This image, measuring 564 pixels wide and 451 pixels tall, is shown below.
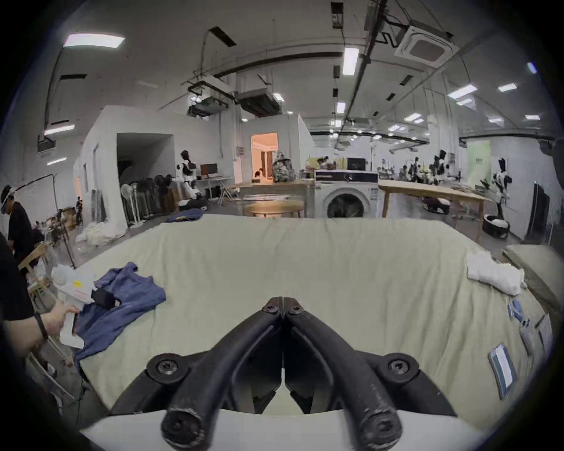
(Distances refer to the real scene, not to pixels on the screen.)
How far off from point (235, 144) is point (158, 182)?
3.208 meters

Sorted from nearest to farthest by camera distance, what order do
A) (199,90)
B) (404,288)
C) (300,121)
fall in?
(404,288)
(199,90)
(300,121)

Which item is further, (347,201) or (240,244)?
(347,201)

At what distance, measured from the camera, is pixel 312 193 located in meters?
1.541

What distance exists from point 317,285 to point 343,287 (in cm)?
7.2

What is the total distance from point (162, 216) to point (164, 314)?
4.650 meters

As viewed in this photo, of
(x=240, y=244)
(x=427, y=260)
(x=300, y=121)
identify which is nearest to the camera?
(x=427, y=260)

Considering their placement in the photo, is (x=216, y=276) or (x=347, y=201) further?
(x=347, y=201)

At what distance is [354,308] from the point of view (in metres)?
0.338

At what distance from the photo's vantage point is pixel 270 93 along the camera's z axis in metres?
4.469

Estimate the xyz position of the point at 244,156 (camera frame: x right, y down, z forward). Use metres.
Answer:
(-1.536, -2.847, 6.441)

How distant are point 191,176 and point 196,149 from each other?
85.50 inches

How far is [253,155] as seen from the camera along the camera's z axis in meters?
6.485

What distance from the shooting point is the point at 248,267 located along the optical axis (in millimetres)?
528

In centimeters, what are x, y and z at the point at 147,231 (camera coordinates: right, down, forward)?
(-88.6, 4.0, 86.8)

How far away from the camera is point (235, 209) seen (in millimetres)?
3926

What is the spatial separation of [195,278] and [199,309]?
5.46 inches

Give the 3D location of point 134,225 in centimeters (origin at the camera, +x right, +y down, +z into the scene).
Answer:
(-364.3, -1.5, 307.1)

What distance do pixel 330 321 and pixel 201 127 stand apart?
6.739 meters

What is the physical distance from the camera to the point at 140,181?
3.372m

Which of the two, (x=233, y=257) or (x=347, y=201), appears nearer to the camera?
(x=233, y=257)

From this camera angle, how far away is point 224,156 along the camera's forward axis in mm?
5880

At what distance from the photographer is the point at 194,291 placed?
0.410 meters
